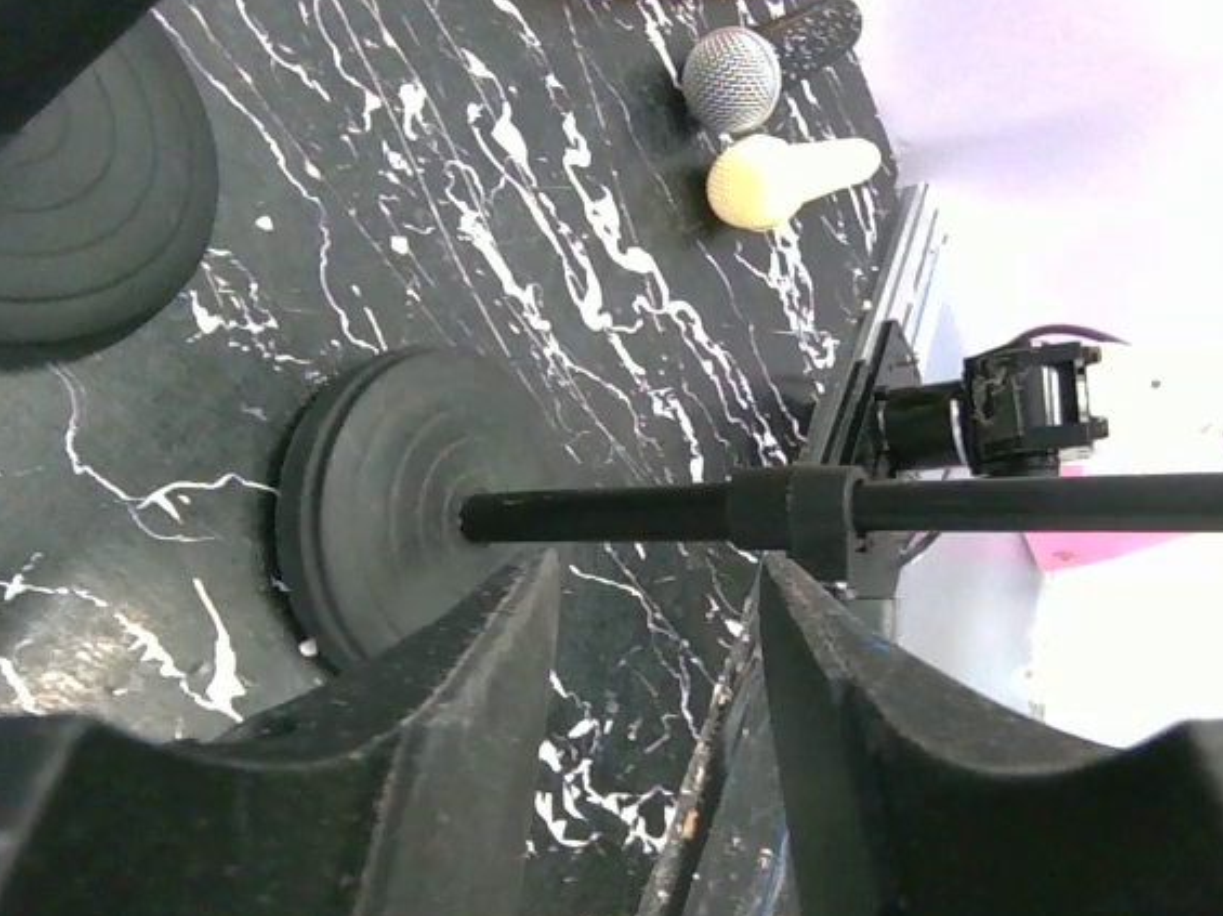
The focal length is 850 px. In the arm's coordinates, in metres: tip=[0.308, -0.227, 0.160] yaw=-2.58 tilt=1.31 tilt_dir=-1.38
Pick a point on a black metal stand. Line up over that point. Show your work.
Black metal stand: at (102, 146)
Going straight down, the gripper lands at: (234, 607)
Gap right in the image ≈ -0.057 m
Gap up in the image ≈ 0.105 m
Image right, in the arm's axes = (cos(yaw), sin(yaw)) = (cos(-2.58), sin(-2.58)) = (-0.846, -0.533)
Image up, in the arm's axes = (-sin(yaw), cos(yaw)) = (0.533, -0.846)
Move = gap right × image right + gap up × image up = -0.057 × (-0.846, -0.533) + 0.105 × (0.533, -0.846) = (0.104, -0.058) m
New position = tip + move = (0.308, -0.227) + (0.104, -0.058) = (0.412, -0.285) m
Length of the move = √(0.104² + (-0.058)²) = 0.119 m
Already lined up (within 0.02 m)? 0.119 ≥ 0.02, so no
